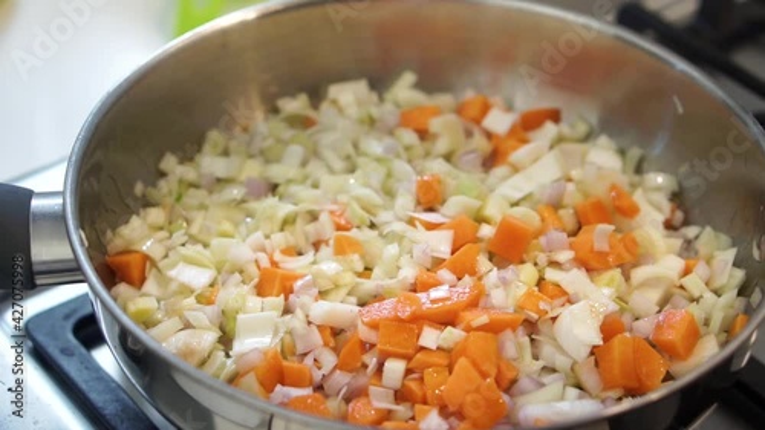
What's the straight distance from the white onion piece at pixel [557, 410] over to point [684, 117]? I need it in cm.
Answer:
16.1 centimetres.
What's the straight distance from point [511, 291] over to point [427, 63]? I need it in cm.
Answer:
14.1 centimetres.
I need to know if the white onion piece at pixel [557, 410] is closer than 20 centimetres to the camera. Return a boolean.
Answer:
False
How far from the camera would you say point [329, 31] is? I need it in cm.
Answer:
57.9 centimetres.
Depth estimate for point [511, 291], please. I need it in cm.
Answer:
49.6 centimetres.
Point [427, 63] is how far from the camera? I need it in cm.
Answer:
59.7 centimetres.
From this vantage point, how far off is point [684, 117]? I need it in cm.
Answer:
55.1 centimetres.
